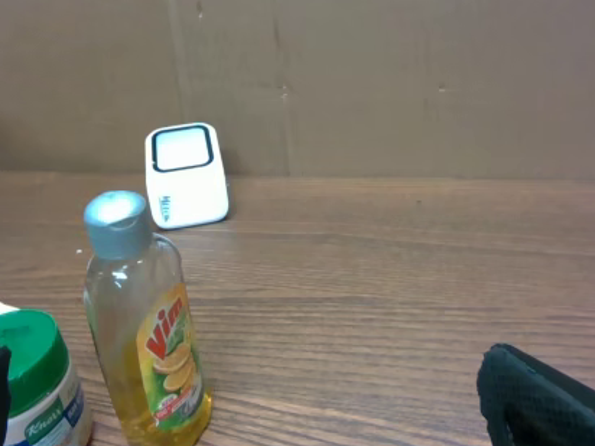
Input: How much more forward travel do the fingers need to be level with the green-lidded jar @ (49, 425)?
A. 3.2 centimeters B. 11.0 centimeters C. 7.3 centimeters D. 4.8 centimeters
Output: B
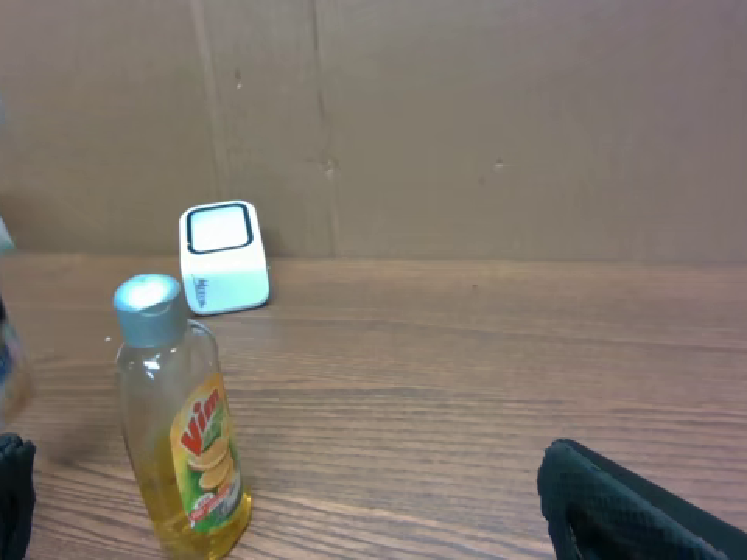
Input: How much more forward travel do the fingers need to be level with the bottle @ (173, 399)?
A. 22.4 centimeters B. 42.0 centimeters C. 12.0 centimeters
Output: C
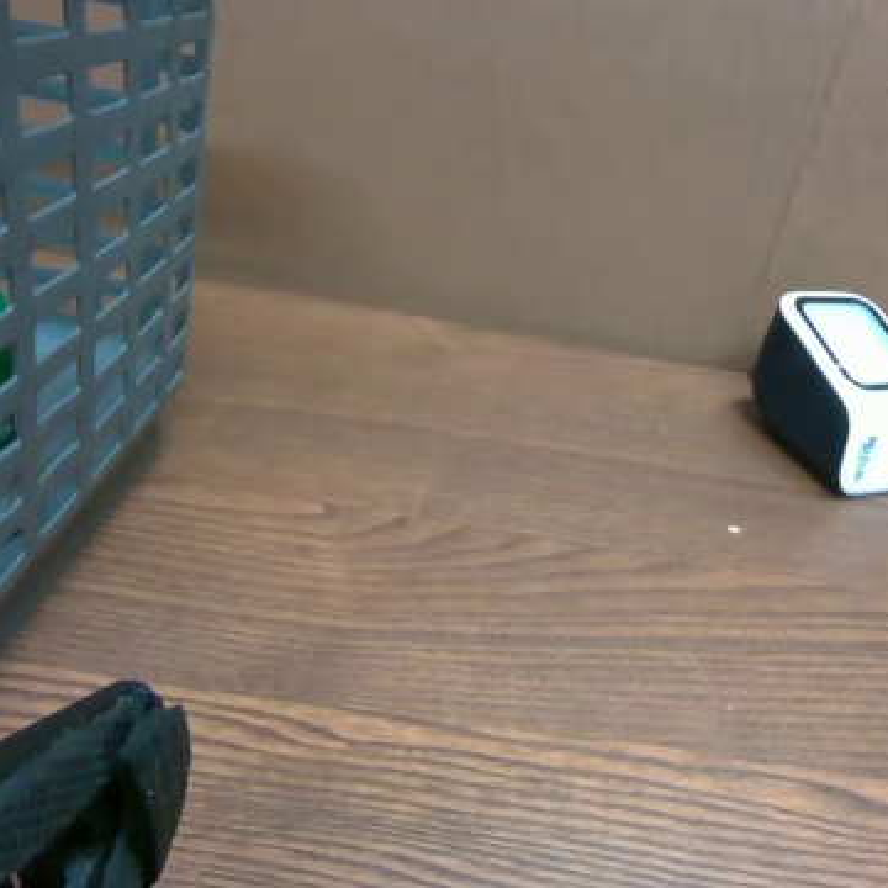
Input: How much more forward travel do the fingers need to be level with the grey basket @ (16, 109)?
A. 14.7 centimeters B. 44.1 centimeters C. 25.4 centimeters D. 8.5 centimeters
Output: A
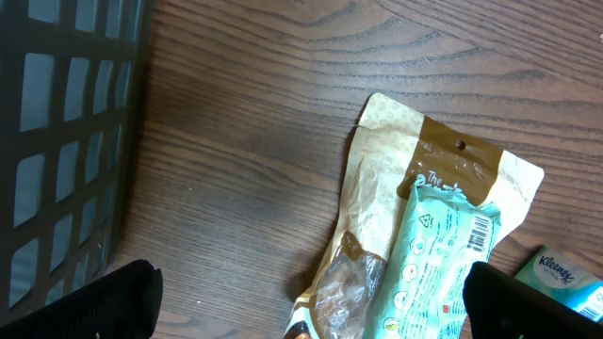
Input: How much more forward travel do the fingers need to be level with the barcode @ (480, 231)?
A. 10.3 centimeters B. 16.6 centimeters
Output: A
